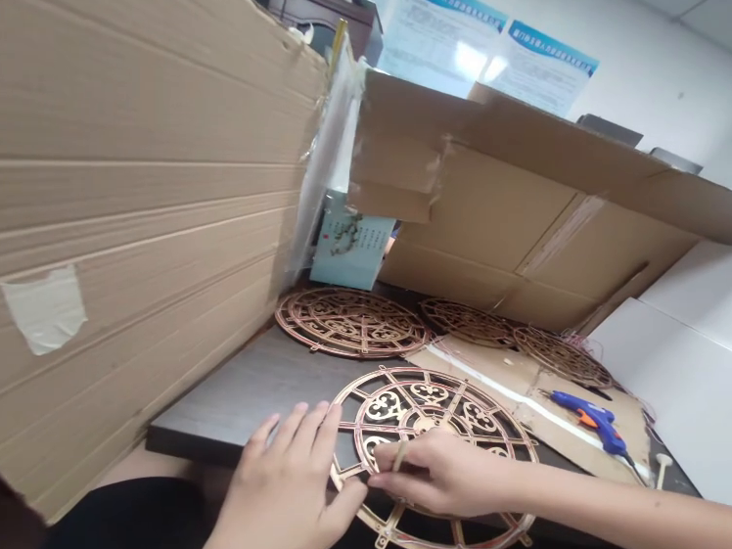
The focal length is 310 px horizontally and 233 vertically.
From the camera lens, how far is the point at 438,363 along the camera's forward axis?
49.0 cm

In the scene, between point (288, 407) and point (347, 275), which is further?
point (347, 275)

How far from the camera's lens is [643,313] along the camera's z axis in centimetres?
63.1

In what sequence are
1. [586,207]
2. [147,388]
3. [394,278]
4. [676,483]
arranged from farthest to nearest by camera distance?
[394,278], [586,207], [676,483], [147,388]

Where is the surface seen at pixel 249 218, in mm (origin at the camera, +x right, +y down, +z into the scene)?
(-107, -69, 332)

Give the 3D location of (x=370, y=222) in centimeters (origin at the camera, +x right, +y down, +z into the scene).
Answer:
(1.4, -13.9, 66.6)

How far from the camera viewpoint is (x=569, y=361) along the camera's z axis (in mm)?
625

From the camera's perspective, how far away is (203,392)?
34.9cm

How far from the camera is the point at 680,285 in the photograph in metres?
0.592

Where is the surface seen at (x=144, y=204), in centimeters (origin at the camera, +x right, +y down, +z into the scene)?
(-13.4, -5.7, 23.1)

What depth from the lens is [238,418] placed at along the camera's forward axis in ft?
1.054

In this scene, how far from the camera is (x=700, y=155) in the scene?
1635mm

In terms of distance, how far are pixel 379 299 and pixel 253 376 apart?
1.184 ft

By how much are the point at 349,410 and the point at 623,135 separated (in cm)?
230.5

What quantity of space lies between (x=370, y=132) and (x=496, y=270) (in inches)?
18.80

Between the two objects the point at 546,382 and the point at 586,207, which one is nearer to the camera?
the point at 546,382

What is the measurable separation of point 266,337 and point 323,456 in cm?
24.1

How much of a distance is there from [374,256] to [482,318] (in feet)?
1.149

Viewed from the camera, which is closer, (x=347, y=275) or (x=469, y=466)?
(x=469, y=466)

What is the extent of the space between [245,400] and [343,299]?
1.067 feet

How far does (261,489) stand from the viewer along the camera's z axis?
251 millimetres

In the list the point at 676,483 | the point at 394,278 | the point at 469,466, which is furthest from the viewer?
the point at 394,278

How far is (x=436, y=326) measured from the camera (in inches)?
24.74
